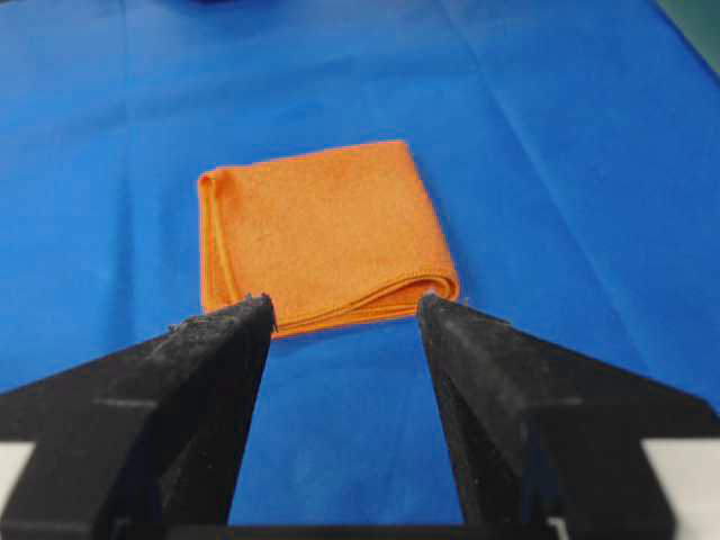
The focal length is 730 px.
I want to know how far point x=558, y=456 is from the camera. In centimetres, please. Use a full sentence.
Along the camera's viewing axis, point x=558, y=456 is 7.7cm out.
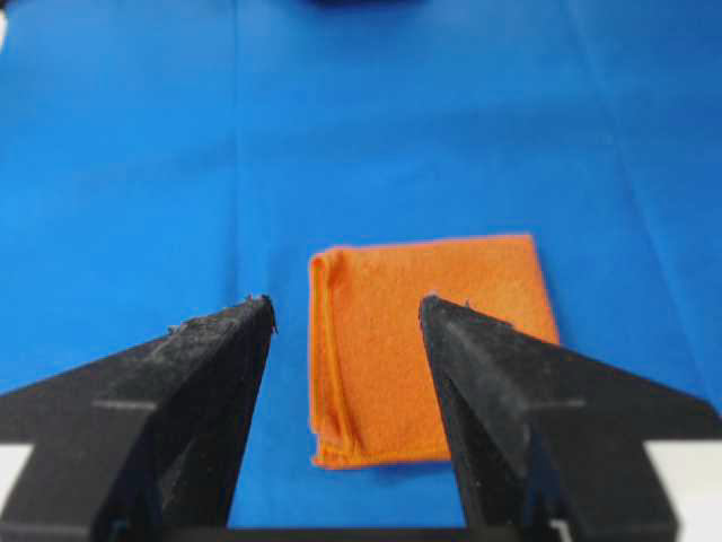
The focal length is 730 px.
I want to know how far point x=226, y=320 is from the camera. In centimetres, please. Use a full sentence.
Along the camera's viewing axis, point x=226, y=320 is 13.0cm out.
